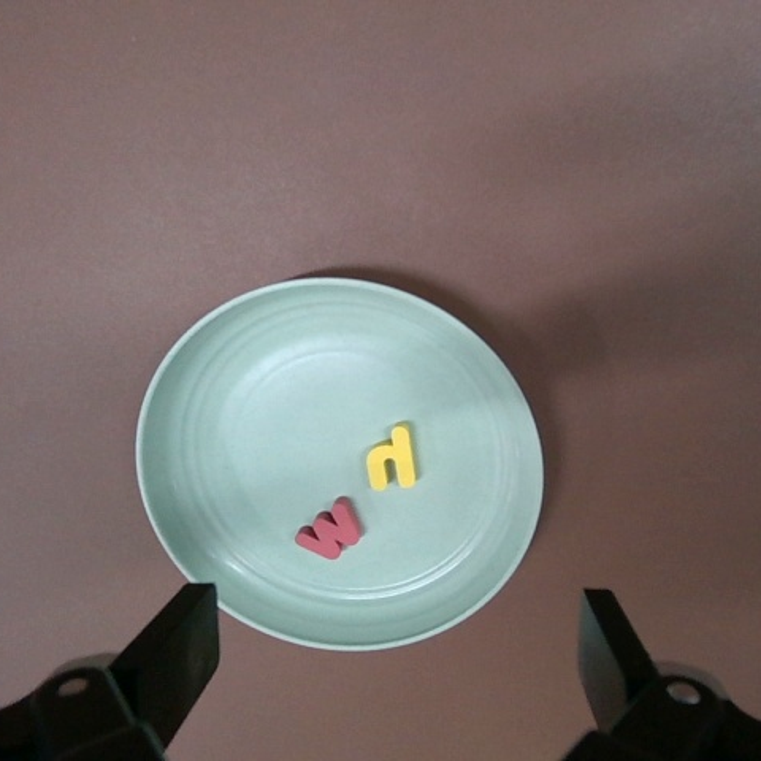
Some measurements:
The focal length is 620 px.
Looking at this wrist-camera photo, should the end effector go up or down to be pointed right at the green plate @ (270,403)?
In the picture, up.
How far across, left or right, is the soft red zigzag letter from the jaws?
Approximately 46 millimetres to the left.
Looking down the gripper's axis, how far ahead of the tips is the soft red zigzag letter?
160 millimetres forward.
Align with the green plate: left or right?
Looks like left.
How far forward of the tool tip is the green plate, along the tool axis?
152 millimetres along the approach axis.
